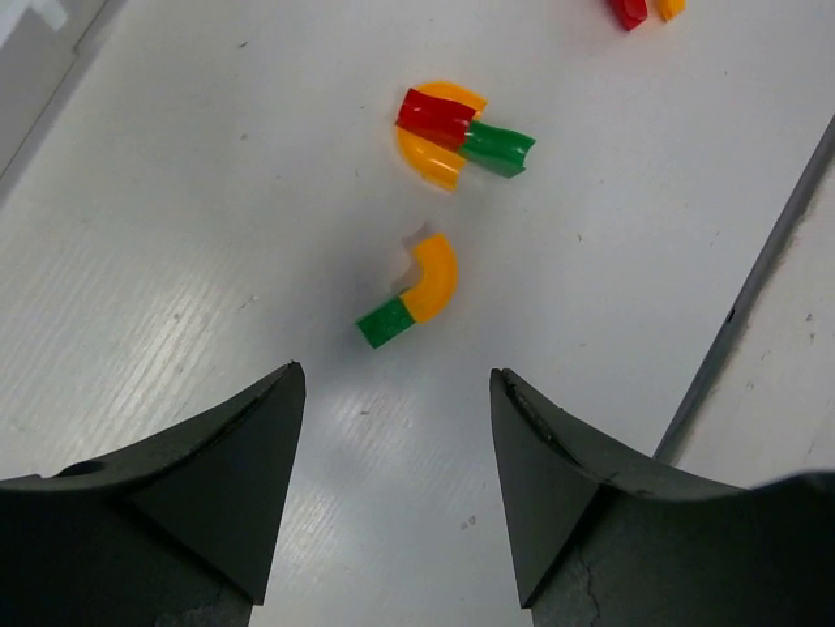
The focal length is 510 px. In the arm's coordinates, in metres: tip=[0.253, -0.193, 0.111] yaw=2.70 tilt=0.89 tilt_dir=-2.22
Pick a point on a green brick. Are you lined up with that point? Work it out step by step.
Green brick: at (385, 321)
Where the gripper would land if it went straight down: (354, 348)
Offset right in the picture ≈ 0.014 m
Offset up in the picture ≈ 0.013 m
Picture right, in the arm's axes = (cos(yaw), sin(yaw)) = (cos(2.70), sin(2.70)) = (-0.904, 0.427)
Picture up, in the arm's axes = (-sin(yaw), cos(yaw)) = (-0.427, -0.904)
Move = offset right · picture right + offset up · picture up = 0.014 · (-0.904, 0.427) + 0.013 · (-0.427, -0.904) = (-0.018, -0.006) m
Goal = tip + move = (0.253, -0.193) + (-0.018, -0.006) = (0.235, -0.199) m
Length of the move = √((-0.018)² + (-0.006)²) = 0.019 m
Lined up (within 0.02 m)? 0.019 < 0.02, so yes
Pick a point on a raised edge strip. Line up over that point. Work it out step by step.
Raised edge strip: at (757, 280)
Where the gripper would land if it went straight down: (354, 348)
Offset right in the picture ≈ 0.248 m
Offset up in the picture ≈ 0.039 m
Picture right, in the arm's axes = (cos(yaw), sin(yaw)) = (cos(2.70), sin(2.70)) = (-0.904, 0.427)
Picture up, in the arm's axes = (-sin(yaw), cos(yaw)) = (-0.427, -0.904)
Move = offset right · picture right + offset up · picture up = 0.248 · (-0.904, 0.427) + 0.039 · (-0.427, -0.904) = (-0.241, 0.071) m
Goal = tip + move = (0.253, -0.193) + (-0.241, 0.071) = (0.012, -0.122) m
Length of the move = √((-0.241)² + 0.071²) = 0.251 m
Lined up before the move (within 0.02 m)? 0.251 ≥ 0.02, so no
